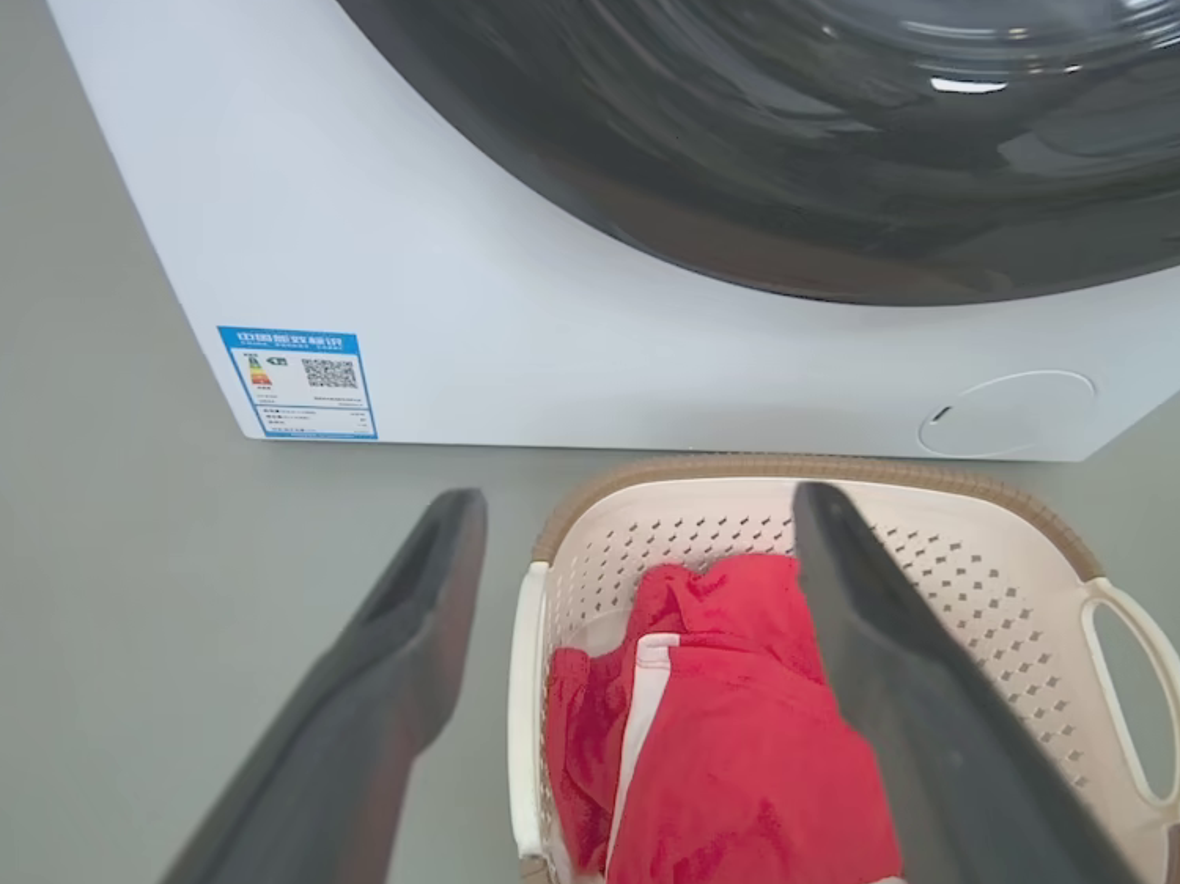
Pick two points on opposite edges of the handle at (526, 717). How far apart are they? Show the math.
True size ≈ 10.8 cm
Edge pixels: (524, 858), (529, 567)
Size in pixels = √((529 − 524)² + (858 − 567)²) = 291 px
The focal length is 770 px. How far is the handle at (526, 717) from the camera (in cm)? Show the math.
Depth = focal length × true size / size in pixels = 770 × 10.8 / 291 = 28.6 cm
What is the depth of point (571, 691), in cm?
39.5
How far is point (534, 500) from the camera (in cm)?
49.0
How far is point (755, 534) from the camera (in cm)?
41.7
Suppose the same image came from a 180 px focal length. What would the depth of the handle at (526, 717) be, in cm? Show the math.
Depth = focal length × true size / size in pixels = 180 × 10.8 / 291 = 6.7 cm
